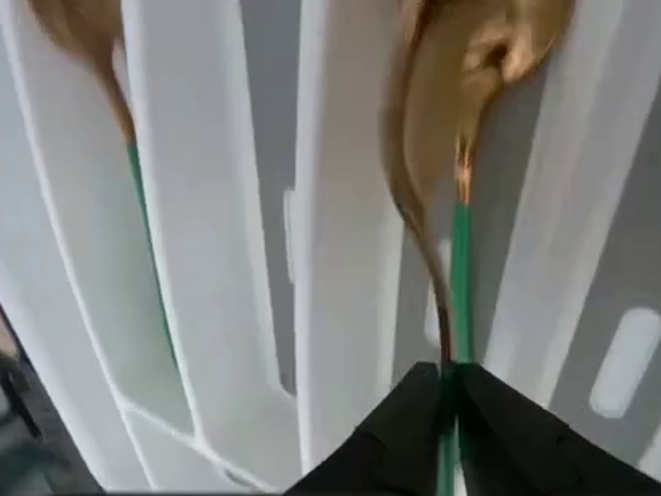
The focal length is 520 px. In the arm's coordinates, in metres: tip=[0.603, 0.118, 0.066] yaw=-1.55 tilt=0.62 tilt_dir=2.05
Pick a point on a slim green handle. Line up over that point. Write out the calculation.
Slim green handle: pixel (462, 275)
Where the gripper would land: (548, 266)
Gap right in the picture: about -0.024 m
Gap up in the picture: about -0.008 m
Picture right, in the arm's axes = (cos(yaw), sin(yaw)) = (cos(-1.55), sin(-1.55)) = (0.021, -1.000)
Picture up, in the arm's axes = (-sin(yaw), cos(yaw)) = (1.000, 0.021)
Move = gap right * picture right + gap up * picture up = -0.024 * (0.021, -1.000) + (-0.008) * (1.000, 0.021) = (-0.009, 0.024) m
Goal = tip + move = (0.603, 0.118) + (-0.009, 0.024) = (0.594, 0.142) m
Length of the move = sqrt((-0.009)^2 + 0.024^2) = 0.026 m
Lined up before the move (within 0.02 m)? 0.026 >= 0.02, so no
